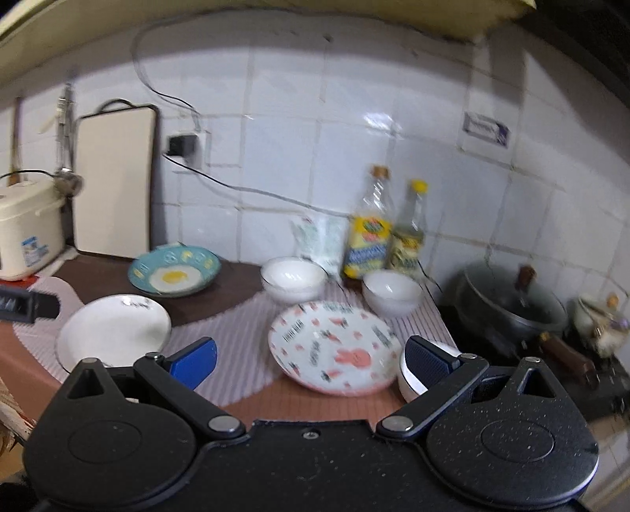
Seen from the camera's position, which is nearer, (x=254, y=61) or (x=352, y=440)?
(x=352, y=440)

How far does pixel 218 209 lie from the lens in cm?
62.8

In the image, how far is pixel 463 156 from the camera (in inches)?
20.72

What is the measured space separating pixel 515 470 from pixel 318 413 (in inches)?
12.67

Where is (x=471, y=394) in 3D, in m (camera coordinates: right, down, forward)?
(0.046, 0.035, 0.069)

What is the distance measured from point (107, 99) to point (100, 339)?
1.911 feet

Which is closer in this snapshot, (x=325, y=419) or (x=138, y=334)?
(x=325, y=419)

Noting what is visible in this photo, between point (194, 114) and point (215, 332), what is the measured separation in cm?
45.8

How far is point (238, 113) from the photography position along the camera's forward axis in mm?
530

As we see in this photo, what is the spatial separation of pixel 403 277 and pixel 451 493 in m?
0.554

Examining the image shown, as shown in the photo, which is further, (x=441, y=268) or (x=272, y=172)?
(x=441, y=268)

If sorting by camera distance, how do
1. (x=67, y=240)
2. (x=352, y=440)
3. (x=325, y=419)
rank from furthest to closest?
(x=67, y=240), (x=325, y=419), (x=352, y=440)

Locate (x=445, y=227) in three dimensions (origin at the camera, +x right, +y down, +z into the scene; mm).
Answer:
(302, -98, 602)

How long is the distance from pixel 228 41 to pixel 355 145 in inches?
14.18

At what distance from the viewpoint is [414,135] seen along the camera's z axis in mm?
522

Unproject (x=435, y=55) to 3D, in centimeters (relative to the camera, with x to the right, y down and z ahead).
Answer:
(25.5, -44.1, 43.6)

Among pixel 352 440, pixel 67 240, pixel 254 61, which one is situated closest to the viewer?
pixel 352 440

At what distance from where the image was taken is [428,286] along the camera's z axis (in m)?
0.668

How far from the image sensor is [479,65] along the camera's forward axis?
428 millimetres

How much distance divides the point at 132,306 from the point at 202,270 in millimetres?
184

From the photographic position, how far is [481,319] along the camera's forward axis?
17.46 inches

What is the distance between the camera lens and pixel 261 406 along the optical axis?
326 mm

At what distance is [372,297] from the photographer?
1.645 ft
